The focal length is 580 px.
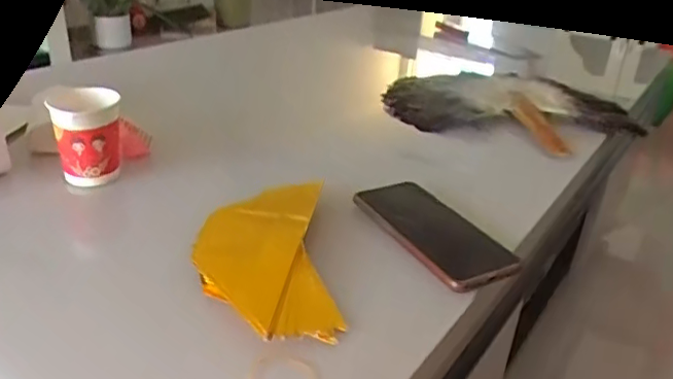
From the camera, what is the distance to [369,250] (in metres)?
0.54

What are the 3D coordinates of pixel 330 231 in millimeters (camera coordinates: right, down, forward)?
(-6, 41, 573)

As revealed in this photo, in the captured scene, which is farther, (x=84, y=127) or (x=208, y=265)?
(x=84, y=127)

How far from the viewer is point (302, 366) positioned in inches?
15.16

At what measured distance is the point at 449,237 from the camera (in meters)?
0.56

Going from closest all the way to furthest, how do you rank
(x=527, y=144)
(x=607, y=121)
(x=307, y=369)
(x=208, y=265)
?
(x=307, y=369)
(x=208, y=265)
(x=527, y=144)
(x=607, y=121)

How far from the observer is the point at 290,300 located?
1.411ft

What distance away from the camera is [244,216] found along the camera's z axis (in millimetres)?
499

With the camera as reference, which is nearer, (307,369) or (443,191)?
(307,369)

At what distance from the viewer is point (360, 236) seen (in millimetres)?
555

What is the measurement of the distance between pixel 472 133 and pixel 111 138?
0.48 metres

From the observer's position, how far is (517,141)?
73.4 cm

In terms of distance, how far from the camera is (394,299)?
512mm

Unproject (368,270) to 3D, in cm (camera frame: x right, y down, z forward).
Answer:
(3.0, 7.5, 54.1)

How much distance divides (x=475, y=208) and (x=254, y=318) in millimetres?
652

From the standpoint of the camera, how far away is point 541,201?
0.90 m

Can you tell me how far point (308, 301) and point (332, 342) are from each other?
0.04 metres

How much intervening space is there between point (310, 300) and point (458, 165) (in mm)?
504

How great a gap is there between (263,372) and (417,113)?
0.62m

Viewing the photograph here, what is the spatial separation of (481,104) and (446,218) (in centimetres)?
36.5

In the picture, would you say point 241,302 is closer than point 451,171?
Yes

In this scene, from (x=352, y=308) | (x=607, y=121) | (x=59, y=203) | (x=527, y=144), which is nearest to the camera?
(x=352, y=308)

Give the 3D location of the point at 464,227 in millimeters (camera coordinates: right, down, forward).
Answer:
(119, 35, 538)
